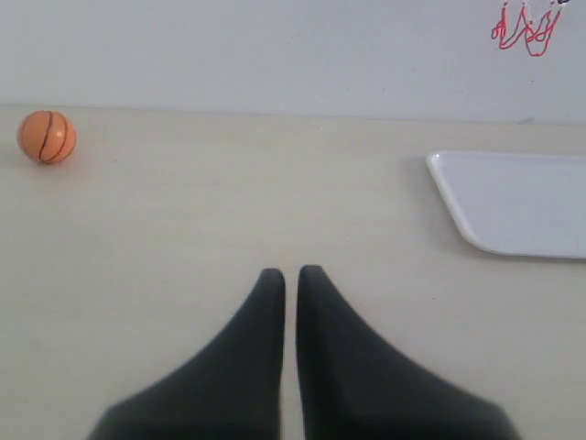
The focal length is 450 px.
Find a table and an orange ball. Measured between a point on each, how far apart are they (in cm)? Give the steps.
Table: at (229, 210), depth ≈ 46.9 cm
Orange ball: at (48, 137), depth ≈ 49.6 cm
Difference across the image ≈ 21.5 cm
Depth difference = 49.6 − 46.9 = 2.7 cm
Total distance = √(difference across the image² + depth difference²) = √(21.5² + 2.7²) = 21.7 cm
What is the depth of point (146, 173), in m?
0.52
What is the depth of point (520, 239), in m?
0.44
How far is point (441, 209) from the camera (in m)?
0.49
